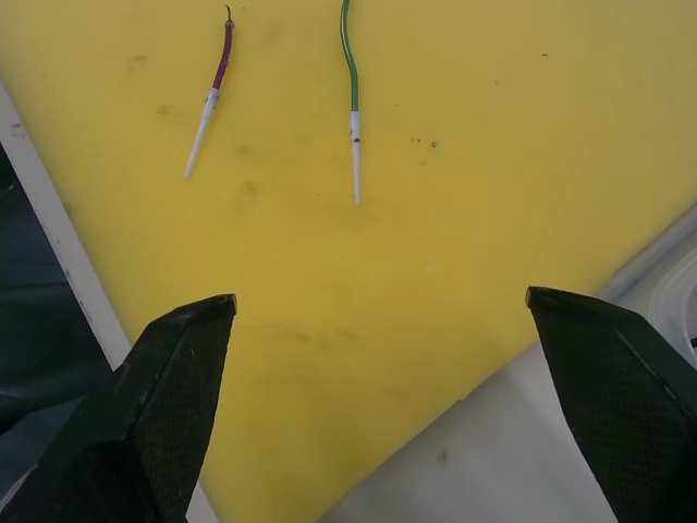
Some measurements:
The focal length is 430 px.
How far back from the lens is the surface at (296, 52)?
Maybe 202 millimeters.
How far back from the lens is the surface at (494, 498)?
Maybe 163 millimeters.
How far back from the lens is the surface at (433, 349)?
Maybe 169 millimeters.
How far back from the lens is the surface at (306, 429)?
Maybe 157 millimeters.
